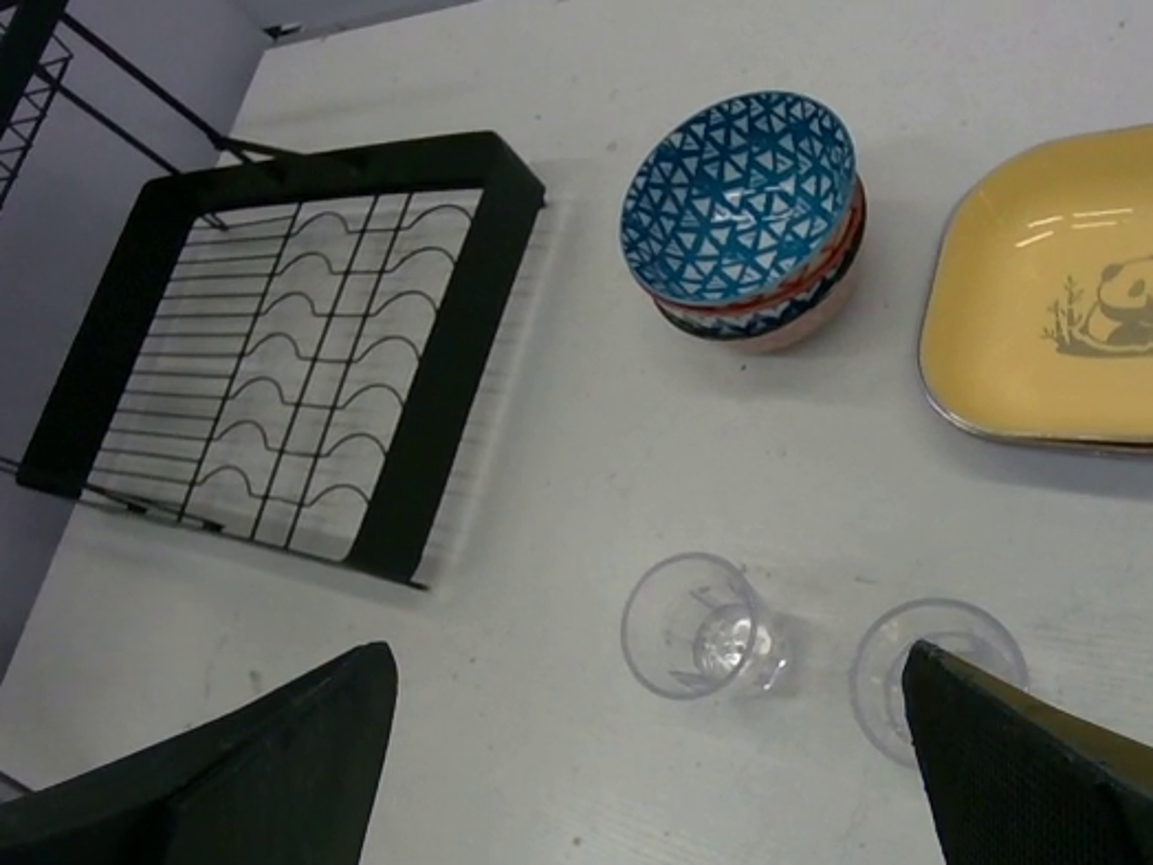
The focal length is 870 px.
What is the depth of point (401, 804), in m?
0.496
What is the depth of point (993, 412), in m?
0.381
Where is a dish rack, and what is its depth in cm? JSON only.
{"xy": [269, 379], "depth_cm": 63.9}
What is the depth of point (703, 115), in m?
0.429
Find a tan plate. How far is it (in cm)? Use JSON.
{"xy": [1121, 302], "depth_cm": 37.7}
